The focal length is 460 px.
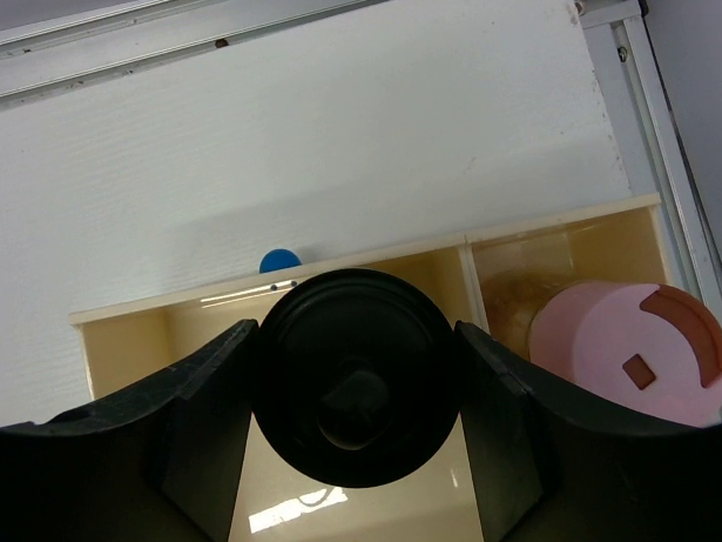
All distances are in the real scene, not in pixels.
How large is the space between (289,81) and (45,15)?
145mm

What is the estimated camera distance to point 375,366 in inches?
4.94

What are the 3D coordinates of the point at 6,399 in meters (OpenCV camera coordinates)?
(-0.187, 0.067, 0.239)

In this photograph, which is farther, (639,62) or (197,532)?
(639,62)

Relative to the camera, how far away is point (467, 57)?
0.246m

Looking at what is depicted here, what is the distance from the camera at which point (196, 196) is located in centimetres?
24.3

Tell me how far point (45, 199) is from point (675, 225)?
1.156 feet

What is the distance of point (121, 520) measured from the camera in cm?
6.7

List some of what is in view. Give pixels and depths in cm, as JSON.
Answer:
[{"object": "black-capped jar", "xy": [361, 415], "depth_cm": 10.1}, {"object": "thin divider", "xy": [467, 280], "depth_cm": 17.6}, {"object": "pink-capped jar", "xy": [623, 350], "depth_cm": 13.3}, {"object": "pale wooden tray", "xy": [148, 310], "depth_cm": 18.1}]

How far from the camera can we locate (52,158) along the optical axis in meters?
0.243

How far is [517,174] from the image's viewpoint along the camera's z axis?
0.244 m

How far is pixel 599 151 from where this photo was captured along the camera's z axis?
0.801 ft

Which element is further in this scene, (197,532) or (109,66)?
(109,66)

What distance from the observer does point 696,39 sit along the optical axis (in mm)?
260

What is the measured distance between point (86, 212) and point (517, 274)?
22.9 centimetres

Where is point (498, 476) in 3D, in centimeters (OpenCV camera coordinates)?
(2.9, 4.4, 9.9)

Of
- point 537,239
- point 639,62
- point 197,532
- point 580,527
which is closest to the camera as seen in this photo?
point 580,527

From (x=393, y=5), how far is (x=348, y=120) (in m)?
0.068
